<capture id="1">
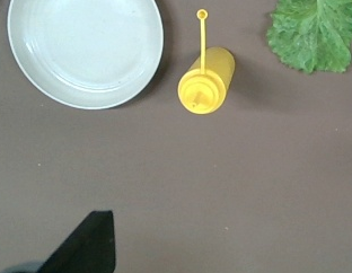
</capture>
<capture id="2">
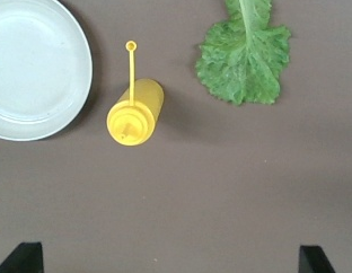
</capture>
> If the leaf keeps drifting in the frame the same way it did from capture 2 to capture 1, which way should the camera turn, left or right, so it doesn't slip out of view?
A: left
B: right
B
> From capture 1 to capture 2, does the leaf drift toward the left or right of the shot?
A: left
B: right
A
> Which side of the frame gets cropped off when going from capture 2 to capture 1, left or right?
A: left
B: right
B
